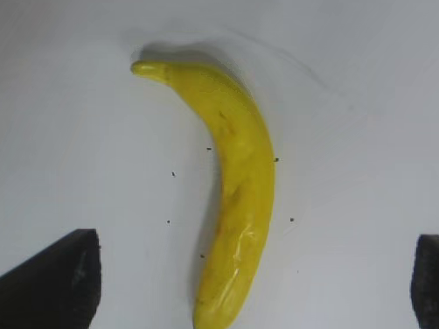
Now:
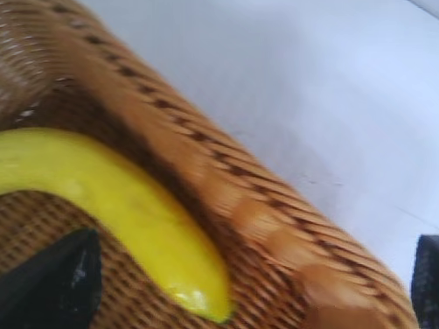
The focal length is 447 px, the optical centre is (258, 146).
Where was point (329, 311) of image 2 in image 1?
out of view
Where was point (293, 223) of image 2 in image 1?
out of view
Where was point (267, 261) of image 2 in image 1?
out of view
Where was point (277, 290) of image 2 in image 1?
out of view
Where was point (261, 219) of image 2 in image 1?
out of view
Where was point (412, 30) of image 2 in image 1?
out of view
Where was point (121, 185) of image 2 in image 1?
out of view
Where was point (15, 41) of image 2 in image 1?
out of view
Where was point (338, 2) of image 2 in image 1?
out of view
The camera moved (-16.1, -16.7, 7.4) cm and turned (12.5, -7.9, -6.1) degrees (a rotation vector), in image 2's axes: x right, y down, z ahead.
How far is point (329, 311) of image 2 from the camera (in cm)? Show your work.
In image 1: out of view, so can't triangulate
Estimated depth: about 25.7 cm
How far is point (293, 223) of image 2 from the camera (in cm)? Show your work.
In image 1: out of view, so can't triangulate
Estimated depth: about 21.1 cm
